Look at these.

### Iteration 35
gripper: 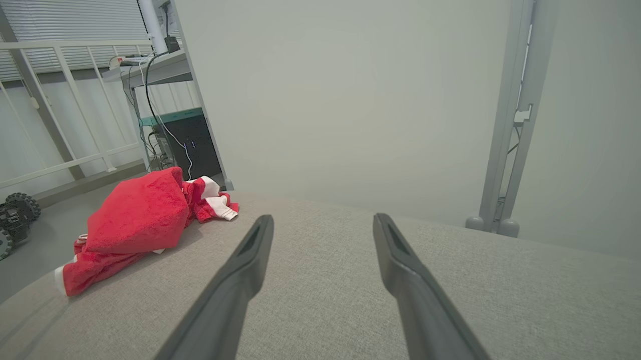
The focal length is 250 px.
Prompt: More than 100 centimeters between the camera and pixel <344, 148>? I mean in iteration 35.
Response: No.


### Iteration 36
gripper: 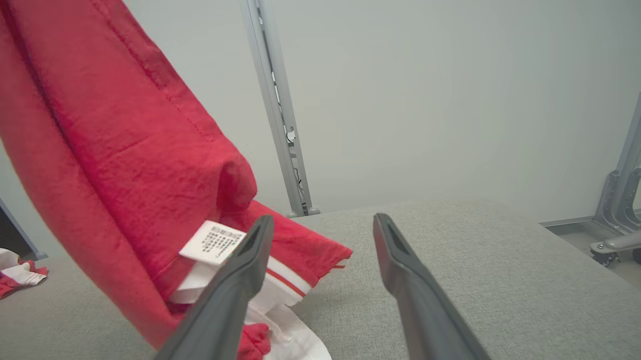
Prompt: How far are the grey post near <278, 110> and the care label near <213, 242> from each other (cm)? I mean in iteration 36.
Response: ~58.2 centimeters.


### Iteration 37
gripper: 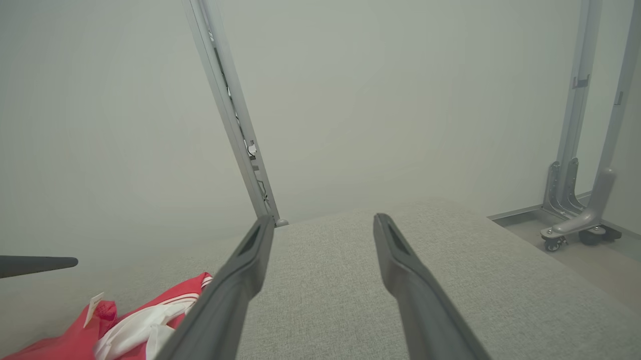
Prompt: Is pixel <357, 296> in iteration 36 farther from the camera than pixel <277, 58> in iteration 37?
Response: No.

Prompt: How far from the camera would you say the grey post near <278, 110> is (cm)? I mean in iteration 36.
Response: ~69.1 centimeters.

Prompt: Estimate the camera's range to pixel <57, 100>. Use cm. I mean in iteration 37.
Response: ~59.6 centimeters.

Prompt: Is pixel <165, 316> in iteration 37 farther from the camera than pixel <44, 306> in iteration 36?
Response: No.

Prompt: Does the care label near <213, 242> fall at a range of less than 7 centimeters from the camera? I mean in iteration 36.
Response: No.

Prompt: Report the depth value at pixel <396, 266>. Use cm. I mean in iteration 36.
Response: ~8.2 centimeters.

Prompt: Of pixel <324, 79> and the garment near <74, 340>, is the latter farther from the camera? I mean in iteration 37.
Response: No.

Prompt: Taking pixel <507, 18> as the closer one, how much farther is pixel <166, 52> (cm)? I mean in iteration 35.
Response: ~68.7 centimeters.

